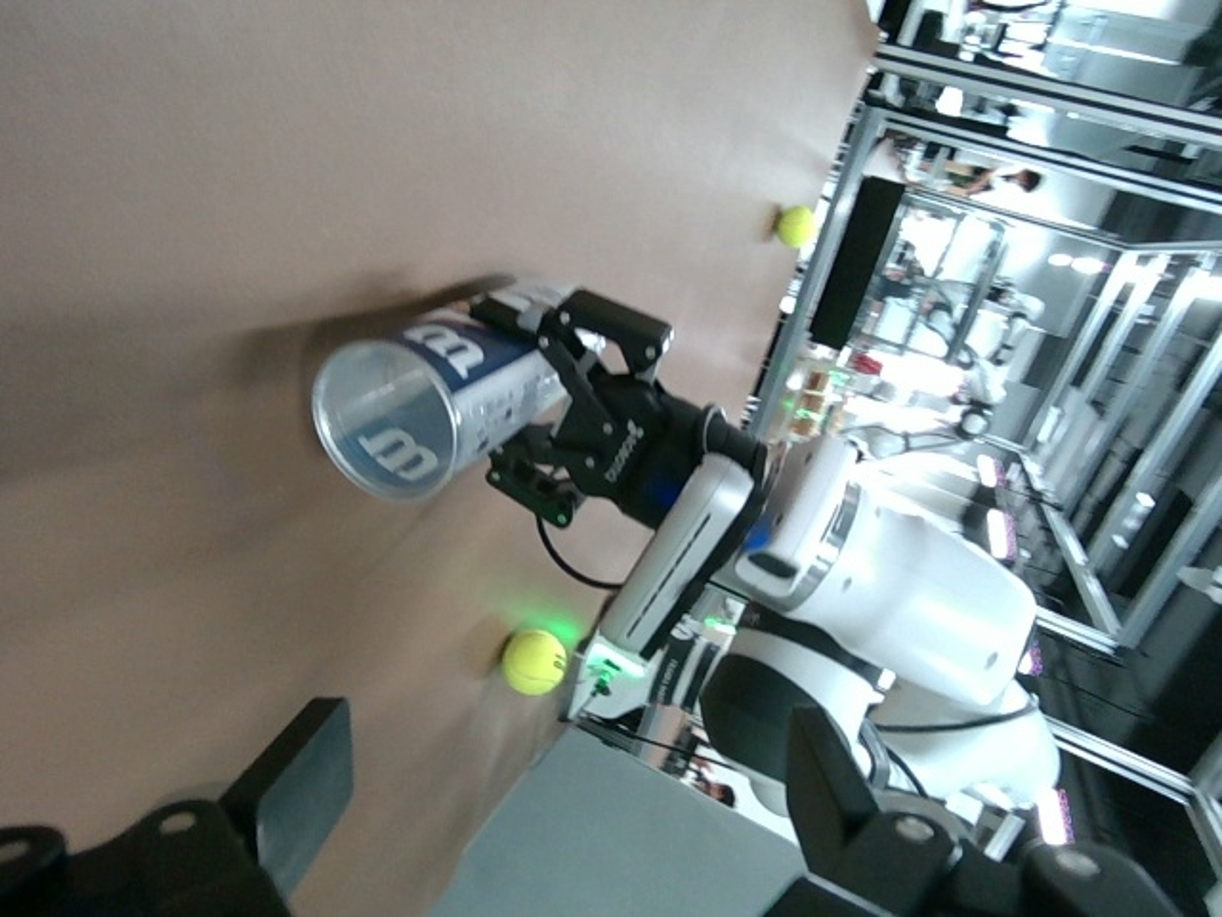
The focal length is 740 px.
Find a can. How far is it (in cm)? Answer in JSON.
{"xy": [413, 405], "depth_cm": 34.0}
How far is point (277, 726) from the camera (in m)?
0.442
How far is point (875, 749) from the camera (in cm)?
53.5
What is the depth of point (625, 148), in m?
0.581
